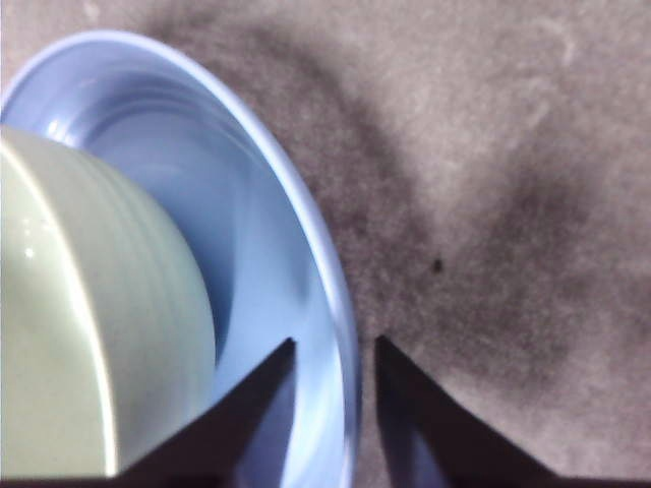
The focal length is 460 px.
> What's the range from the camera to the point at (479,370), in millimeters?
117
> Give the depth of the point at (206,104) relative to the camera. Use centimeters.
14.5
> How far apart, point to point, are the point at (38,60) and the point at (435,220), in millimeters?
148
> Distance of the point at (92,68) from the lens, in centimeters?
16.0
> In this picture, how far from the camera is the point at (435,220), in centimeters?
11.7
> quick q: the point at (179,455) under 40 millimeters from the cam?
nope
